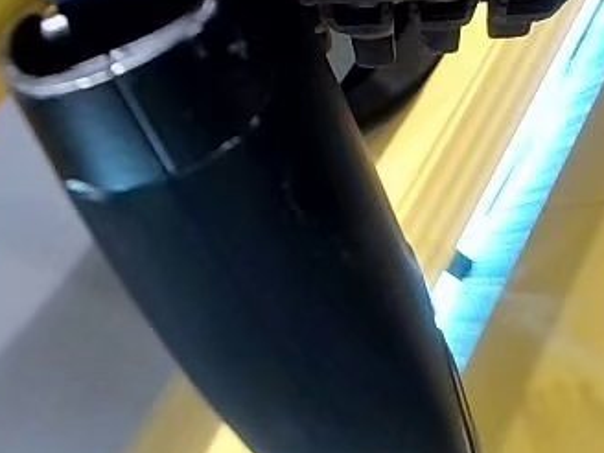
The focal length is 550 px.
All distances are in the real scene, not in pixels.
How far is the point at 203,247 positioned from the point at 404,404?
0.034 meters

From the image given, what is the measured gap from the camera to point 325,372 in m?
0.068

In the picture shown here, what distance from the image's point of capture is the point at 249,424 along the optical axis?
0.073m

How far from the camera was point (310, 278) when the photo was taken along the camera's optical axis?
0.204 feet

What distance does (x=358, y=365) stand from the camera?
68 mm

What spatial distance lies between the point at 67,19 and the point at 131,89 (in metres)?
0.012

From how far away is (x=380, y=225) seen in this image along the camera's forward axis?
0.218 ft

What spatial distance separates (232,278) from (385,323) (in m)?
0.020

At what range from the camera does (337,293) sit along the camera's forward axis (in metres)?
0.064

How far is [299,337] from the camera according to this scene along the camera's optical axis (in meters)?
0.065

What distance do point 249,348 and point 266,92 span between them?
29mm

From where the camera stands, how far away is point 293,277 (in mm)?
62

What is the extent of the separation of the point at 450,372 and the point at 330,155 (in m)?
0.039

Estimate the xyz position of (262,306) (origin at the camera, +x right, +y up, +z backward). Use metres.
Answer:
(-0.004, -0.009, -0.063)

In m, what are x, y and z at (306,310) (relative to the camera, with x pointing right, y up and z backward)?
(0.001, -0.009, -0.064)

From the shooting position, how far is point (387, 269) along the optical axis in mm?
67

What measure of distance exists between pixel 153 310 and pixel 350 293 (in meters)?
0.022

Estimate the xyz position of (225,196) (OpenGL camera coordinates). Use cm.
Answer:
(-0.7, 0.3, -5.6)
